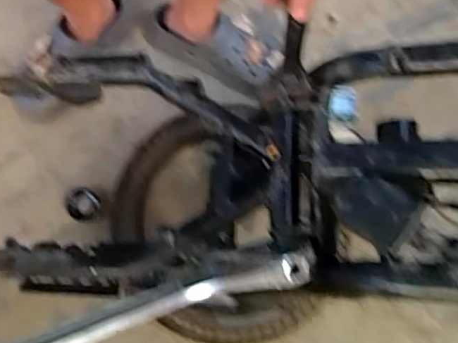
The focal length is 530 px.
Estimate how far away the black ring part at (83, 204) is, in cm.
87.9
